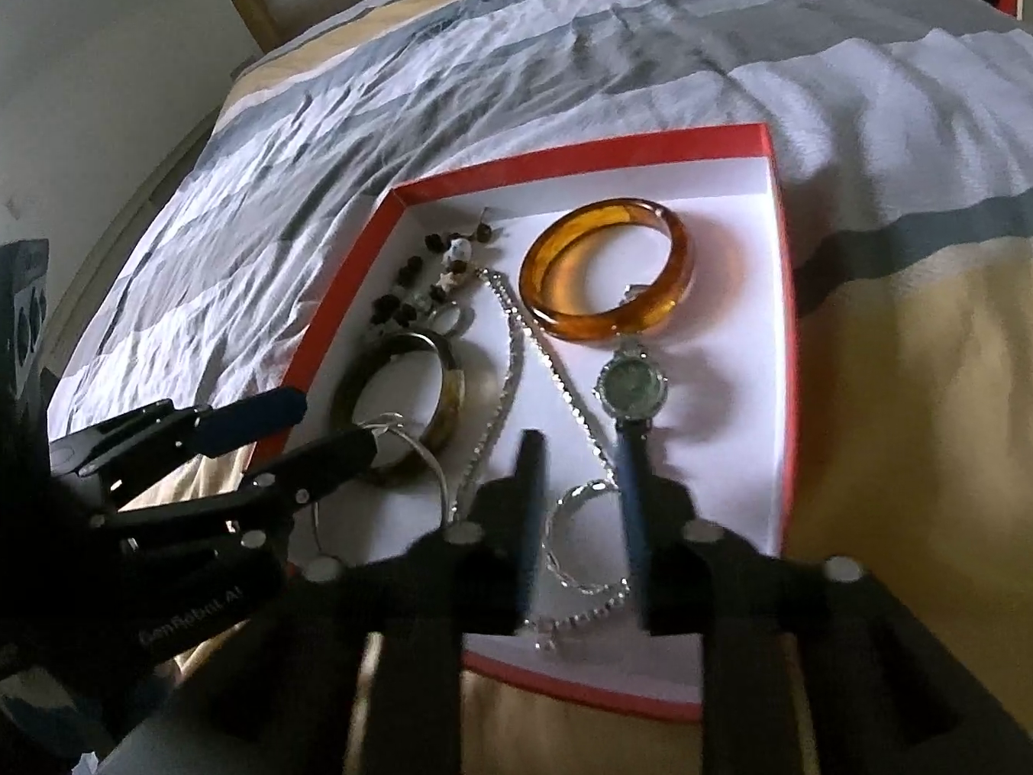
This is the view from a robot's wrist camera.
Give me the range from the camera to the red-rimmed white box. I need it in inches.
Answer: About 6 in from the camera.
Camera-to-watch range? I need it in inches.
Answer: The watch sits about 6 in away.
